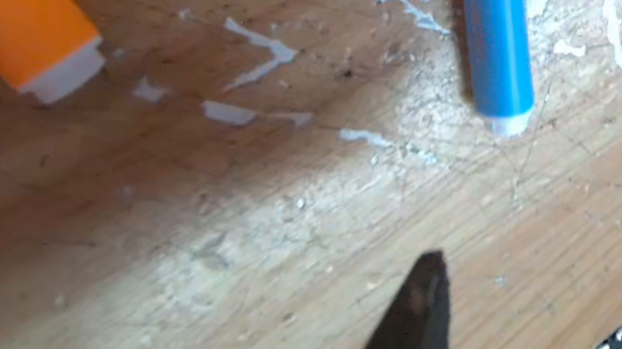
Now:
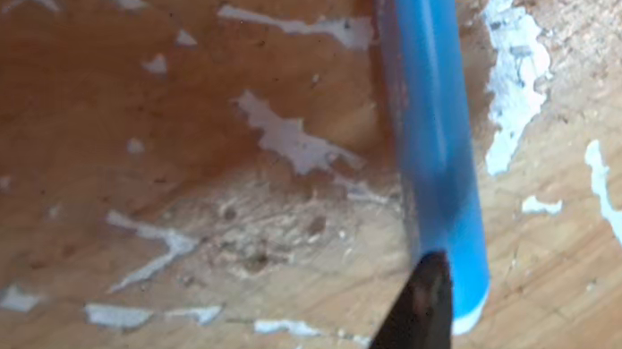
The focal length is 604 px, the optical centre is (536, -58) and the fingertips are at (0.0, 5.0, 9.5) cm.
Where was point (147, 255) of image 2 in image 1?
[255, 60]
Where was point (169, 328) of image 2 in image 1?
[270, 129]
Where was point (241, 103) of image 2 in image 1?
out of view
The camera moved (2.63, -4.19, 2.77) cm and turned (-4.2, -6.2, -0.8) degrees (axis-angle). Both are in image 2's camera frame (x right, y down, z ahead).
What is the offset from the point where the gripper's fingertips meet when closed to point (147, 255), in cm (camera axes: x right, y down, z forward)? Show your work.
Same point in image 1: (255, 60)
Lens distortion: small
With the camera's turn undone = (255, 60) rotated by (4.2, 6.2, 0.8) degrees = (332, 7)
Parallax in y = 7 - 255 = -248 px
Pixels from centre = 7 - (-58) = 65 px
Depth = (focal length · move down - pixels from centre · move ahead) / parallax = (604 · (-4.19) - 65 · 2.77) / (-248) = (-2530.76 - 180.05) / (-248) = -2710.81 / (-248) = 10.9 cm
Right of the camera ≈ -7.1 cm
Down from the camera ≈ 5.3 cm
From the fingertips = (right, down, depth) - fingertips = (-7.1, 5.3, 10.9) - (0.0, 5.0, 9.5) = (-7.1, 0.3, 1.4) cm
Between the fingers? no
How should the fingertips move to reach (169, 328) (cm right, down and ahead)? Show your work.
Same point in image 1: (270, 129)
Lens distortion: small
With the camera's turn undone = (270, 129) rotated by (4.2, 6.2, 0.8) degrees = (347, 72)
Parallax in y = 72 - 328 = -256 px
Pixels from centre = 72 - (-58) = 130 px
Depth = (focal length · move down - pixels from centre · move ahead) / parallax = (604 · (-4.19) - 130 · 2.77) / (-256) = (-2530.76 - 360.1) / (-256) = -2890.86 / (-256) = 11.3 cm
Right of the camera ≈ -6.9 cm
Down from the camera ≈ 6.8 cm
From the fingertips = (right, down, depth) - fingertips = (-6.9, 6.8, 11.3) - (0.0, 5.0, 9.5) = (-6.9, 1.8, 1.8) cm
Between the fingers? no
